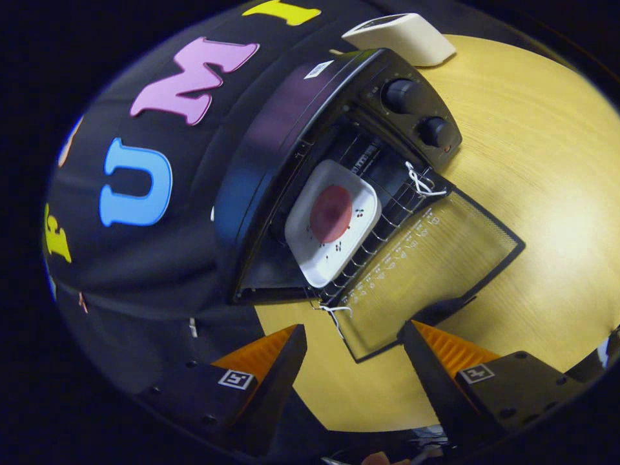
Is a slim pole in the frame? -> No.
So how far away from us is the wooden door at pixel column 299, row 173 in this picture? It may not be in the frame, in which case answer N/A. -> N/A
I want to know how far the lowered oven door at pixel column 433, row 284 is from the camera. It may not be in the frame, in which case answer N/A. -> 21.7 cm.
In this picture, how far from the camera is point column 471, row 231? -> 19.0 cm.
